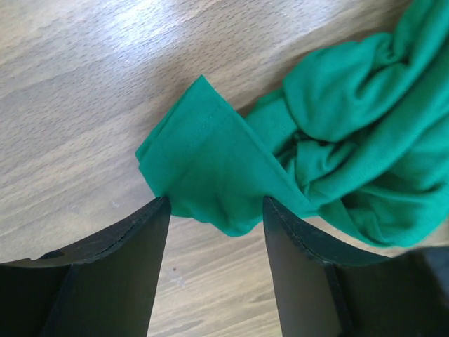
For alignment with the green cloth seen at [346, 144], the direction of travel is right.
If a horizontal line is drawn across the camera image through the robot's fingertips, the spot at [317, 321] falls below it.
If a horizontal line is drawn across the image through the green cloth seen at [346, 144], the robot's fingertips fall below it.
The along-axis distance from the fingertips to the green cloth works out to 14 mm.
